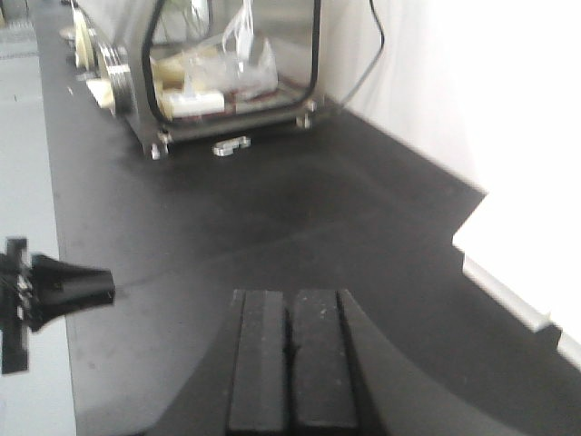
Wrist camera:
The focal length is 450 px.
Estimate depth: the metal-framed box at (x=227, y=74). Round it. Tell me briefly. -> Roughly 99 cm from the viewpoint.
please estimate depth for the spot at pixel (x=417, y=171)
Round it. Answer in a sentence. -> The camera is 97 cm from the spot at pixel (x=417, y=171).
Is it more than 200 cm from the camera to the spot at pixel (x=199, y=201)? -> No
